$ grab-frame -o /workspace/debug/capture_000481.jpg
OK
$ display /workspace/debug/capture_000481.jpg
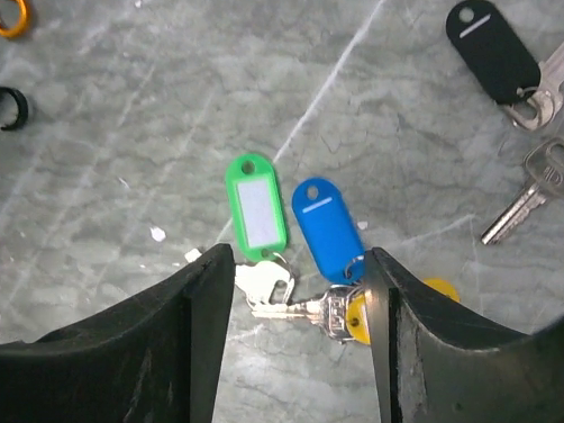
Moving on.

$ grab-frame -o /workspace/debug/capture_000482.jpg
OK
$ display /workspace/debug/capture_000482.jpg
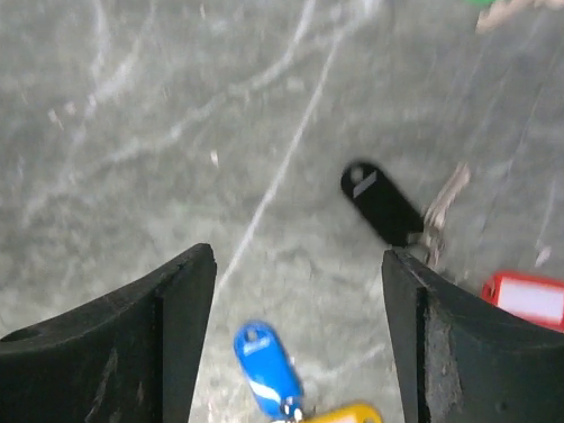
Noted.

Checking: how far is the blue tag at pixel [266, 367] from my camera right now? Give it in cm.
21.7 cm
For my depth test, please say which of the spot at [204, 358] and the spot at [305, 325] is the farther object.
The spot at [305, 325]
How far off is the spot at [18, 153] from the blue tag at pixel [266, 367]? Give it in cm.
17.4 cm
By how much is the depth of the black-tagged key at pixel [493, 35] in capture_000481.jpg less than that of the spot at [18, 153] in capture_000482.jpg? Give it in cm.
7.6 cm
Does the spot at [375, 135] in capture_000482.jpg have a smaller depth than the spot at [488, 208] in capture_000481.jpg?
No
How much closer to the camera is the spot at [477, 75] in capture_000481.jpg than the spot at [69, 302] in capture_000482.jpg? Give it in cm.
6.9 cm
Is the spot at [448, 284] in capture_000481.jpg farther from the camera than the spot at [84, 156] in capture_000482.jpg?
No
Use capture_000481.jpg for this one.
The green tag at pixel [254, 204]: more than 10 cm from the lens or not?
Yes
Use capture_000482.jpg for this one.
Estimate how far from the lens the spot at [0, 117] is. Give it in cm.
24.9 cm
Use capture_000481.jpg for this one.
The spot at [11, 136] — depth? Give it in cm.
23.4 cm
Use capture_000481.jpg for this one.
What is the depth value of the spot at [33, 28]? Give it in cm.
22.7 cm
